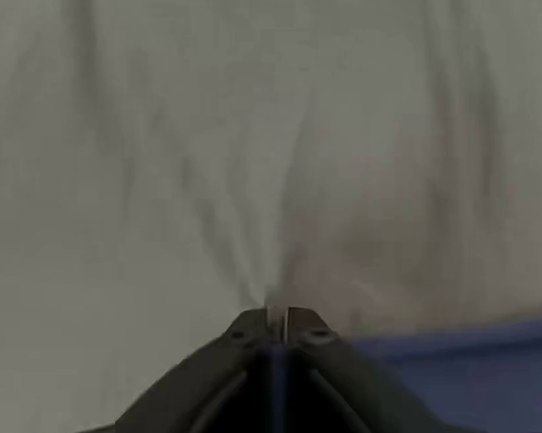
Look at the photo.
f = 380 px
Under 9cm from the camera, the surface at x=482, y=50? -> No
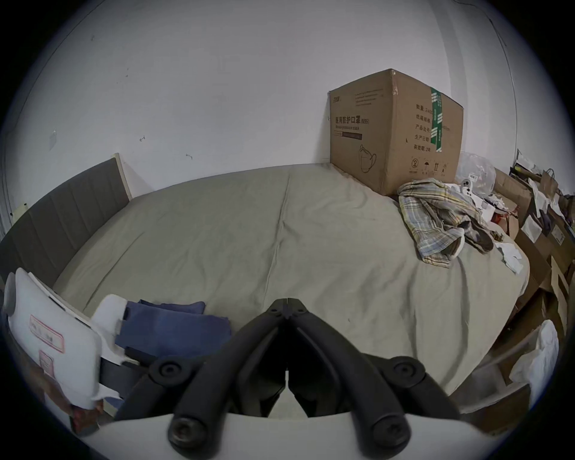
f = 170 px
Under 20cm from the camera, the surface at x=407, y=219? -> No
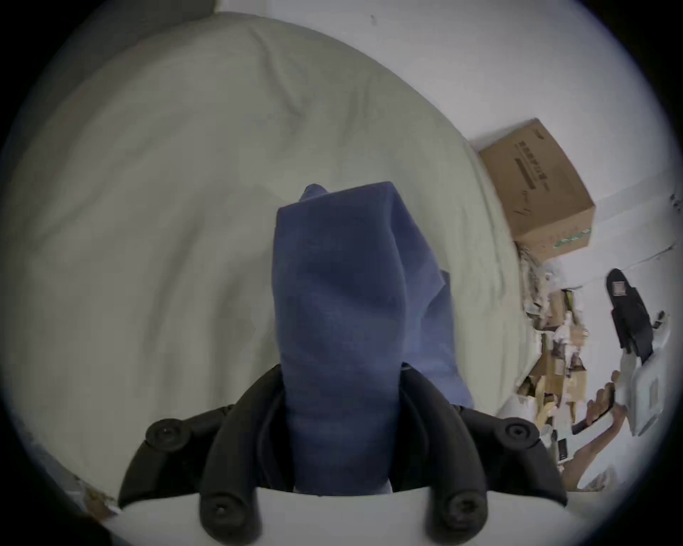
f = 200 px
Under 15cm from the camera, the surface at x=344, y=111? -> No
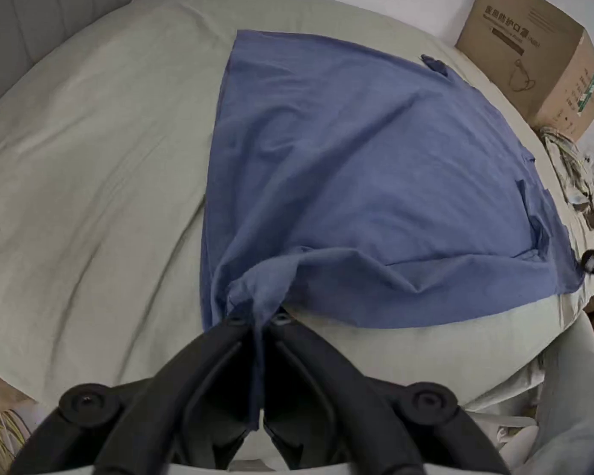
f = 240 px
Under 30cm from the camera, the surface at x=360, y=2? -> No
